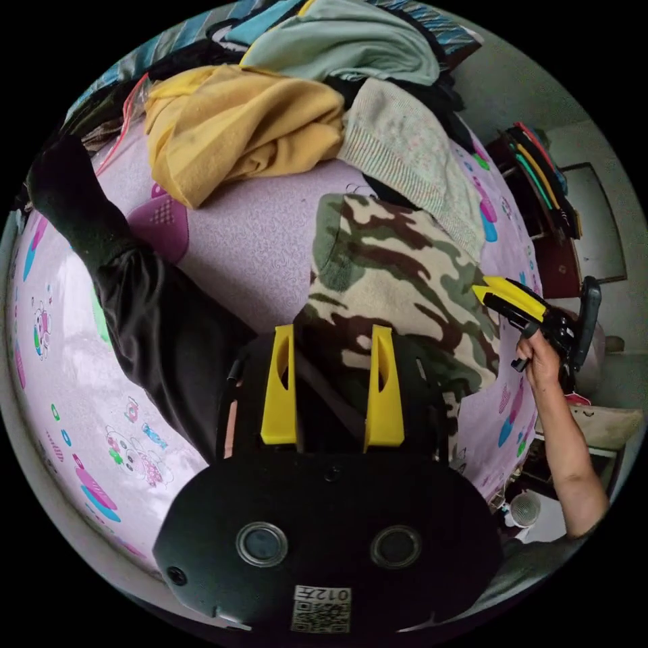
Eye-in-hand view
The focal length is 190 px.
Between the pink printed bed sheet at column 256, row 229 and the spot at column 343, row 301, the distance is 16.4 cm.
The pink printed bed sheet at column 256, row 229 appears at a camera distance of 24.2 cm.
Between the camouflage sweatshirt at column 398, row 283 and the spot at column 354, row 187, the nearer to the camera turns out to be the camouflage sweatshirt at column 398, row 283.
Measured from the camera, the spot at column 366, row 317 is 22.3 cm away.
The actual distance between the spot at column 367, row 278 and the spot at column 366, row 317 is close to 5.2 cm.
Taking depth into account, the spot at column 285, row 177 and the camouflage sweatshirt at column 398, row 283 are 25.1 cm apart.
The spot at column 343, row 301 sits 22.9 cm from the camera.
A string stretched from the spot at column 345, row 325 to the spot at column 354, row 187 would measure 25.6 cm.
